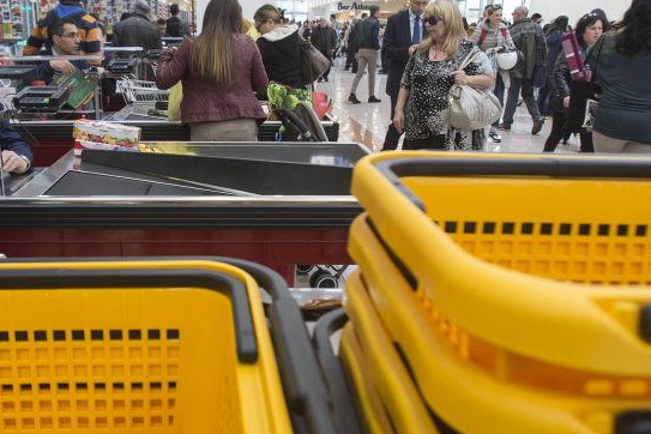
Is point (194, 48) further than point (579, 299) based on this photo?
Yes

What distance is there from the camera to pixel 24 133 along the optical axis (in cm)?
428

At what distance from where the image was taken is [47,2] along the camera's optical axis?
19060 millimetres

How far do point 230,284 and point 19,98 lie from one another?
487 cm

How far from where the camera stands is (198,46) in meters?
4.00

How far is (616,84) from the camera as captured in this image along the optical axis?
5.14 meters

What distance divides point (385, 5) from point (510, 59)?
40409 millimetres

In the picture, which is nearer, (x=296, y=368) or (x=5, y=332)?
(x=296, y=368)

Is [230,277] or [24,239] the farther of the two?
[24,239]

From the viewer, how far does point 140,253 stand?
8.25 ft

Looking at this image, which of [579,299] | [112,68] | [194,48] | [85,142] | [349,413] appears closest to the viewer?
[579,299]

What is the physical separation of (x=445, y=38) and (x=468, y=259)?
4.73m

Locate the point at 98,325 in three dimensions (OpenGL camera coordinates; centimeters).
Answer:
(-34, -16, -94)

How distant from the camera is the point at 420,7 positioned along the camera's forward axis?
26.9ft

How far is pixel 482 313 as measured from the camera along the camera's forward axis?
0.52 metres

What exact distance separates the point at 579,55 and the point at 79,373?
755cm

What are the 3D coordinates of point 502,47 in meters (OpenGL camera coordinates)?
(1.75, 1.73, -7.15)

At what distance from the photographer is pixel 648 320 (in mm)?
508

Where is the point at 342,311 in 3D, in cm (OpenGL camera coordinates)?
(2, -16, -115)

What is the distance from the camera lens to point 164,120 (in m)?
4.92

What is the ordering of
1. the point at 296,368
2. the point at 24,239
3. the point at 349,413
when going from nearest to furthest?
1. the point at 296,368
2. the point at 349,413
3. the point at 24,239

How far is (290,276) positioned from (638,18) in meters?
3.48

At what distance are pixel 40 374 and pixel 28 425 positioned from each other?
97 mm
